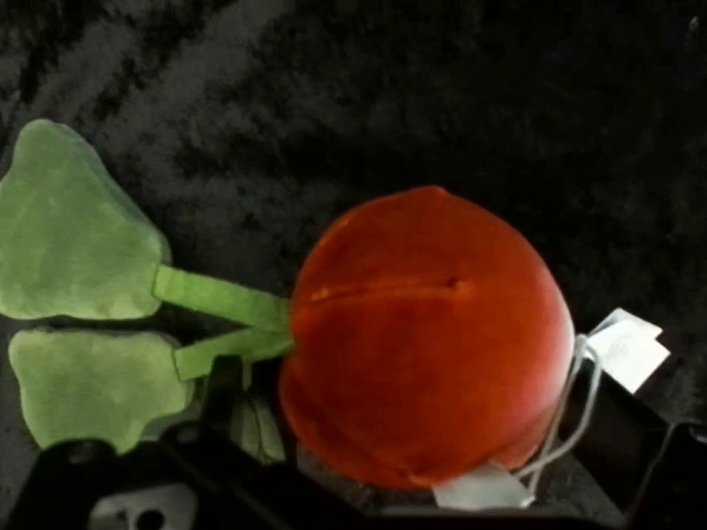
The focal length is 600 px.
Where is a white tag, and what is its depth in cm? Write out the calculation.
Location: (630, 351)
Endpoints: (601, 322), (655, 370)
Span in pixels = √((655 - 601)² + (370 - 322)²) = 72 px
Physical span ≈ 2.4 cm
Distance from the camera = focal length · physical span / span in pixels = 600 · 2.4 / 72 = 20.0 cm
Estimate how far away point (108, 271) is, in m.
0.193
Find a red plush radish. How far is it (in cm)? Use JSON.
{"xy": [424, 325], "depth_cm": 13.5}
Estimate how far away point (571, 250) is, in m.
0.190
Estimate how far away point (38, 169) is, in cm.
19.5
